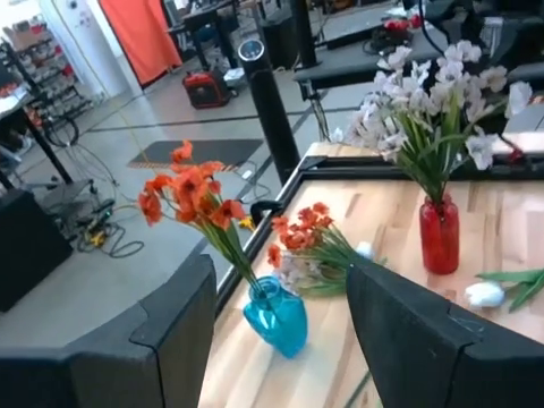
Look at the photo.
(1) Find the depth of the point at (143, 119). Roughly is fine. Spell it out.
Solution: Four hundred fifty centimetres.
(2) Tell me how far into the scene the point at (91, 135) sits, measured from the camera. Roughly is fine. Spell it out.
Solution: Four hundred sixty-two centimetres.
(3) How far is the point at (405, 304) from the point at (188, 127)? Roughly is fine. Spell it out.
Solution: Three hundred ninety-eight centimetres.
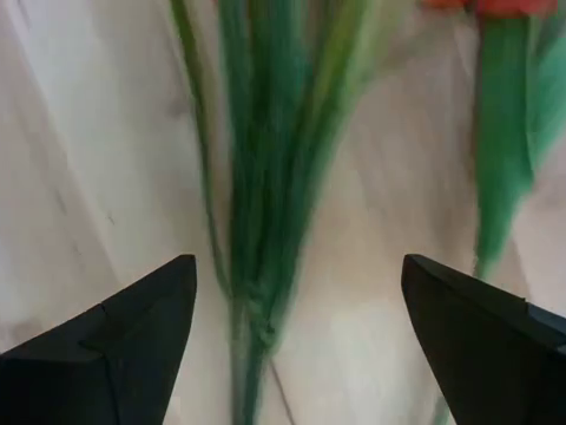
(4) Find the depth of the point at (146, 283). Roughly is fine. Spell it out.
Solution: Eight centimetres.
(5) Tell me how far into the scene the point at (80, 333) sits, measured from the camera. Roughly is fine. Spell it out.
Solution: Six centimetres.
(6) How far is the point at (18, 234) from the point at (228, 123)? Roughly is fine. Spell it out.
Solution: Eight centimetres.
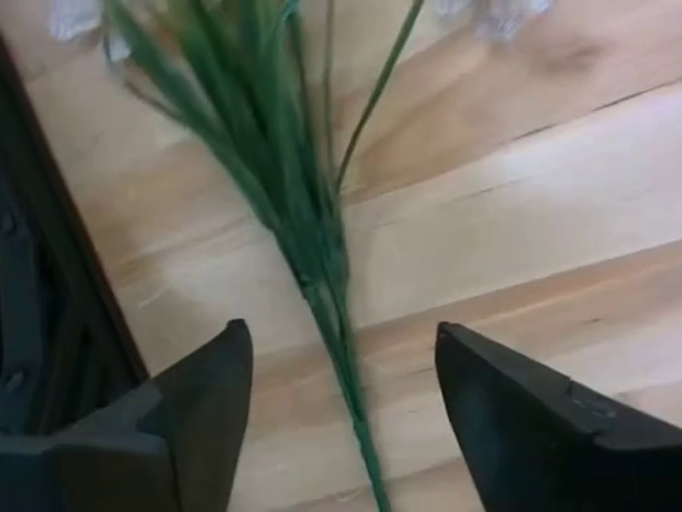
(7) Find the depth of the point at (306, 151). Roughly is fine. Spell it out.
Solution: Sixteen centimetres.
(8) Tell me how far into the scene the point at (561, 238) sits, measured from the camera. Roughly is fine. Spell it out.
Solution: Sixteen centimetres.
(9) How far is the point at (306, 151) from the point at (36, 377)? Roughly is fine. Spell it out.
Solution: Twelve centimetres.
